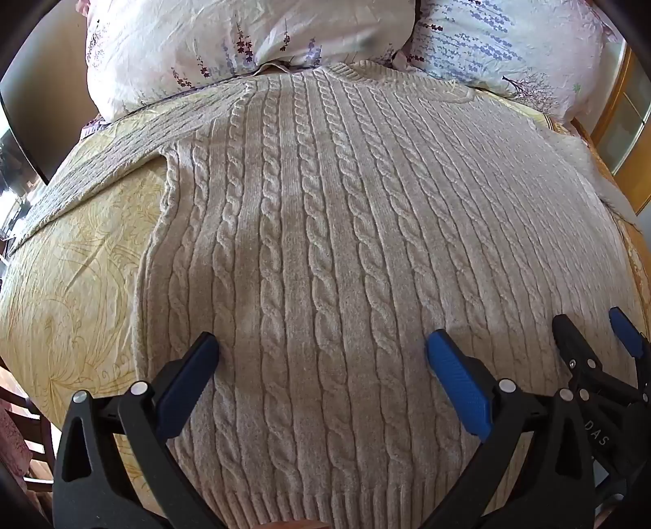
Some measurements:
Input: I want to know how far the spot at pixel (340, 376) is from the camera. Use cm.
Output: I'd estimate 10.0 cm.
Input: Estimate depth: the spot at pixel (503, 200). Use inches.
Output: Its depth is about 5.9 in.
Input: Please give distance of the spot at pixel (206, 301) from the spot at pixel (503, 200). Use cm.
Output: My estimate is 21.0 cm.
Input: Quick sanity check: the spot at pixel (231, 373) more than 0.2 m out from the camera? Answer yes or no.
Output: No
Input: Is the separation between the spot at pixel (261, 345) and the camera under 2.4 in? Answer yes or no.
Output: No
